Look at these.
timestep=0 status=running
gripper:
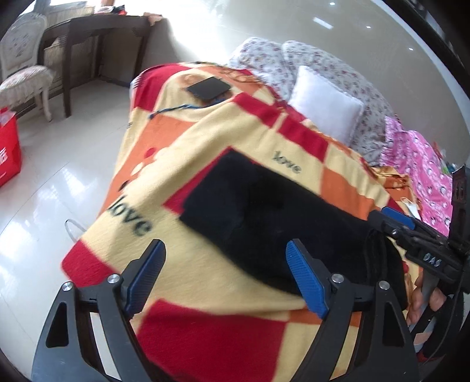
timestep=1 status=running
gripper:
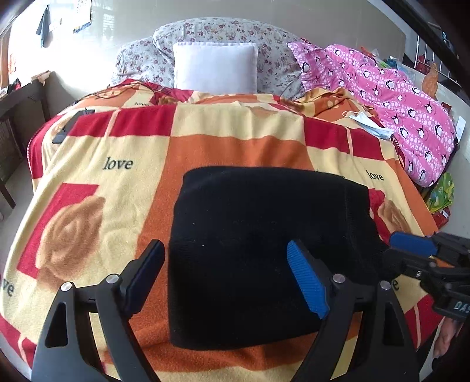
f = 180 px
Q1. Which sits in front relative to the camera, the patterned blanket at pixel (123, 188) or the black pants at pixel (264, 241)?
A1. black pants

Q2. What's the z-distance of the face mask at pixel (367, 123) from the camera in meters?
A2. 0.459

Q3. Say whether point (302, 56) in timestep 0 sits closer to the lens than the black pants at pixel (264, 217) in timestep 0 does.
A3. no

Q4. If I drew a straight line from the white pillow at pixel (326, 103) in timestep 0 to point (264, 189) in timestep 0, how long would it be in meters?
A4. 0.782

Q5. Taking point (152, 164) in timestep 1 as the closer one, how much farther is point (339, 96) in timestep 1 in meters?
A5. 0.409

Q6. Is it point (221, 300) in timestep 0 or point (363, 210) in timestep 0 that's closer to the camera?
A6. point (221, 300) in timestep 0

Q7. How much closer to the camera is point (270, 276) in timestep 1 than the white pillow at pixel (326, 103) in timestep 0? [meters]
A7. 0.609

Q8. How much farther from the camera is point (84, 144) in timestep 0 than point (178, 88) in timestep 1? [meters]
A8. 0.152

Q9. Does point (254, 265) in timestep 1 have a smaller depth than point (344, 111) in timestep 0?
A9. yes

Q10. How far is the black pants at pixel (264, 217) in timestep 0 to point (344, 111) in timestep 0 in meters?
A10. 0.857

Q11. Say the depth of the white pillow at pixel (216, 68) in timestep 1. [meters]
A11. 0.641

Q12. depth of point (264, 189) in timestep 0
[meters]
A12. 0.204

